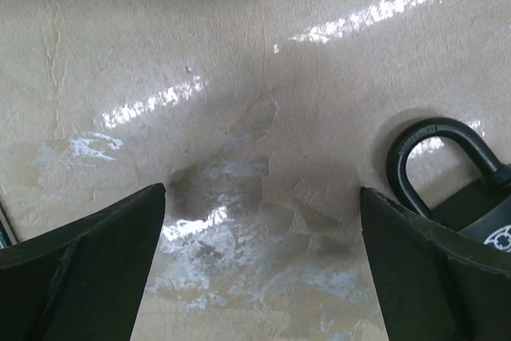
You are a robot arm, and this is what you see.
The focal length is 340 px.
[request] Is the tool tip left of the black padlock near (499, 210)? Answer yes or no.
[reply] yes
